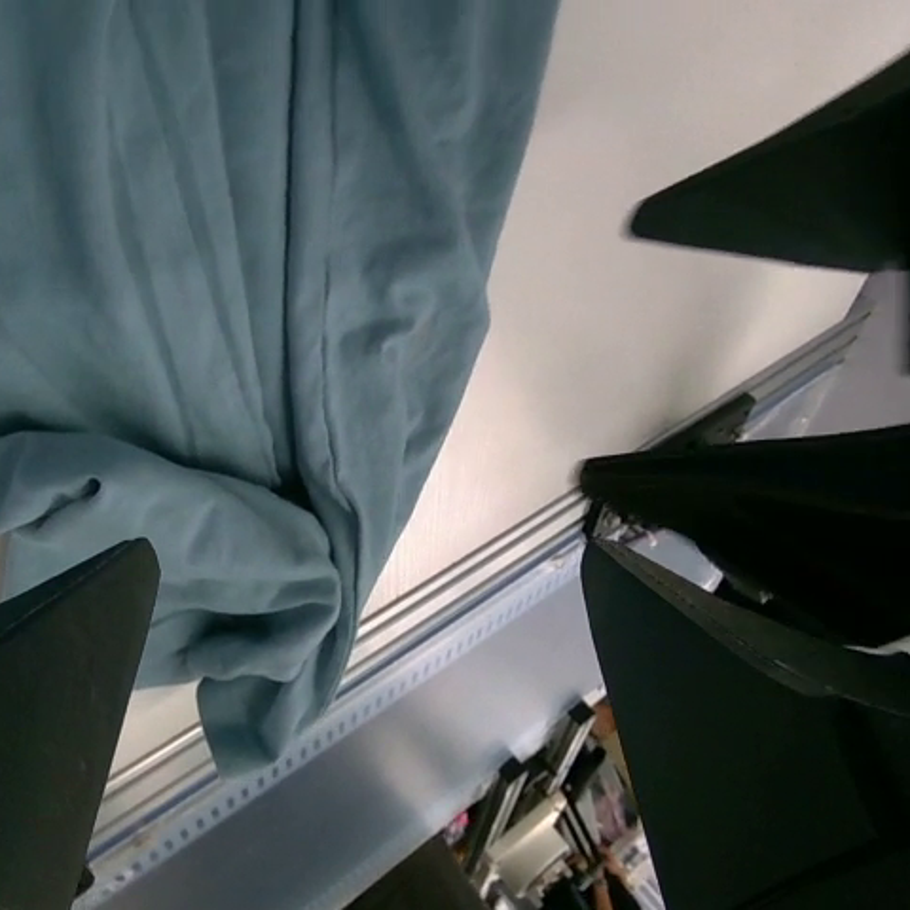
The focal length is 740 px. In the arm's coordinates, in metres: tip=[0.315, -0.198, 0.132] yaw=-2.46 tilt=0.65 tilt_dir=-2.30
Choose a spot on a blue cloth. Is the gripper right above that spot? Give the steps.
Blue cloth: pixel (124, 270)
Where the gripper would land: (91, 302)
Offset right in the image ≈ 0.011 m
Offset up in the image ≈ 0.008 m
Image right, in the arm's axes = (cos(yaw), sin(yaw)) = (cos(-2.46), sin(-2.46)) = (-0.777, -0.630)
Image up, in the arm's axes = (-sin(yaw), cos(yaw)) = (0.630, -0.777)
Move = offset right * image right + offset up * image up = 0.011 * (-0.777, -0.630) + 0.008 * (0.630, -0.777) = (-0.004, -0.013) m
Goal = tip + move = (0.315, -0.198) + (-0.004, -0.013) = (0.311, -0.211) m
Distance to move = sqrt((-0.004)^2 + (-0.013)^2) = 0.014 m
Lined up (within 0.02 m)? 0.014 < 0.02, so yes
